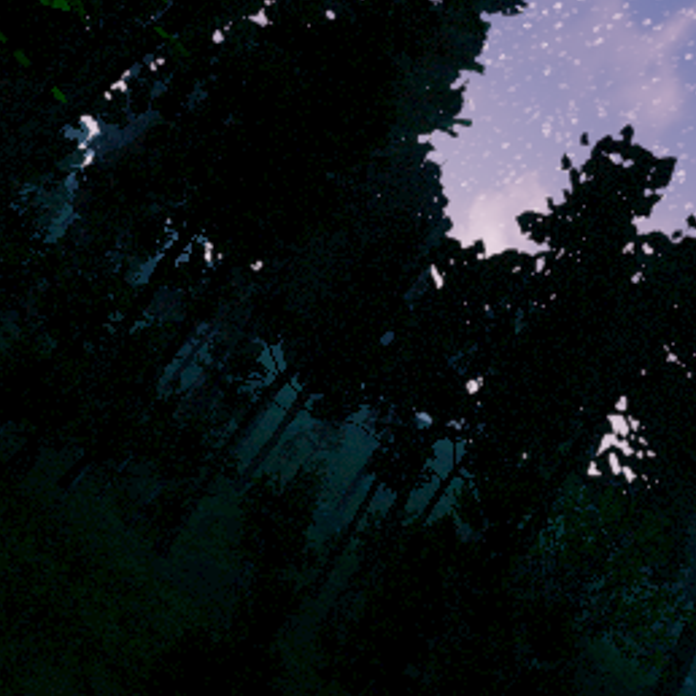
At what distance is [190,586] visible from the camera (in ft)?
145

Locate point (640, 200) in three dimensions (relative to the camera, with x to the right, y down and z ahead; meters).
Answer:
(19.78, -10.00, 56.00)

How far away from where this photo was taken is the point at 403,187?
74.3 meters

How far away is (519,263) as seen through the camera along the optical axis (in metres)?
55.4

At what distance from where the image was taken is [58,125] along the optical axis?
37090mm

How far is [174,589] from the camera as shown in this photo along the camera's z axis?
138ft

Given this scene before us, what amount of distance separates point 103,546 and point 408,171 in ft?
153

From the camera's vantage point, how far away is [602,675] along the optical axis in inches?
2871

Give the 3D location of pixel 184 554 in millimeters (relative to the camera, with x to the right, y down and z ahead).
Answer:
(-9589, 11904, 55737)

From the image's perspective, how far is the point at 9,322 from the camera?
74.7 meters

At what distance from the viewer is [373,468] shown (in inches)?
2174

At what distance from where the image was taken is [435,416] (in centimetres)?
5217

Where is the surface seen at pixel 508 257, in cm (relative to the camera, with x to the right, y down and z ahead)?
(1069, -615, 5580)
